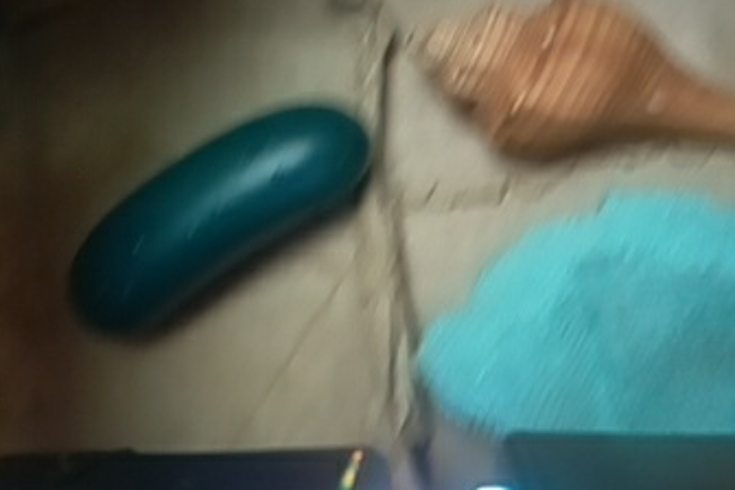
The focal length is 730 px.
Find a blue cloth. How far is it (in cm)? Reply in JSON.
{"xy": [652, 316], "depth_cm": 15.3}
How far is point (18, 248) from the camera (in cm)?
16.9
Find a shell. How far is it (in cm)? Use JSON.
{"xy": [565, 75], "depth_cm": 13.1}
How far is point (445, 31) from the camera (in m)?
0.14
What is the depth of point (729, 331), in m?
0.15
